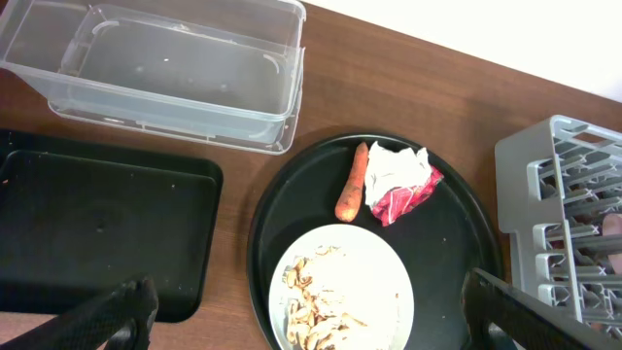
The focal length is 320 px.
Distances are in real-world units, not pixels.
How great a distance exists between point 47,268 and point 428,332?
0.470 metres

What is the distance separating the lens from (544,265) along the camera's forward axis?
1.379ft

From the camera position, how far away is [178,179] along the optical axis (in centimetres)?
41.4

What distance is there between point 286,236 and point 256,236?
0.041 metres

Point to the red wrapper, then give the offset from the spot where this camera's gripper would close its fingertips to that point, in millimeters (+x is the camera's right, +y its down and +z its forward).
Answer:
(408,198), offset (140, -1, 360)

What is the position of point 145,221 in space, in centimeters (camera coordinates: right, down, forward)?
(-20.7, 5.6, 38.9)

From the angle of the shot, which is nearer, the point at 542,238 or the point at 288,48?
the point at 542,238

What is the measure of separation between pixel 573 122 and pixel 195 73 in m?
0.579

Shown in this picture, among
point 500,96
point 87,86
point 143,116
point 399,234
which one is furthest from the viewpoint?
point 500,96

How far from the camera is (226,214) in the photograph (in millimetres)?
416

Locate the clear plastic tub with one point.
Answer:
(166,67)

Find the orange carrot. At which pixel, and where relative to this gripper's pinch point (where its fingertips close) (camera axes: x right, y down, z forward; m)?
(351, 183), offset (0.056, -0.024, 0.347)

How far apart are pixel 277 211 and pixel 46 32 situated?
36.6 centimetres

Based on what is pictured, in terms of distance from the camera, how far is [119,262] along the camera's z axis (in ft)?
1.207

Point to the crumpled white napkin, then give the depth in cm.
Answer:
(395, 166), 46.2 cm

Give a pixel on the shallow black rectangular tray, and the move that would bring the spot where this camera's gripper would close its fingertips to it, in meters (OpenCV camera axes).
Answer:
[97, 228], offset (-0.256, 0.030, 0.279)

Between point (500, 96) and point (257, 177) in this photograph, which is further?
point (500, 96)

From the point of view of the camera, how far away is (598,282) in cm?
47.1

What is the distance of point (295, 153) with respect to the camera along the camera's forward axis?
468mm

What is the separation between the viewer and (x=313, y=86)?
517mm

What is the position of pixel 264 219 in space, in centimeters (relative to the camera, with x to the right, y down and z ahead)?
(-6.2, 5.7, 41.6)

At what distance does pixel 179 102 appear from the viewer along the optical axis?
34.3 cm
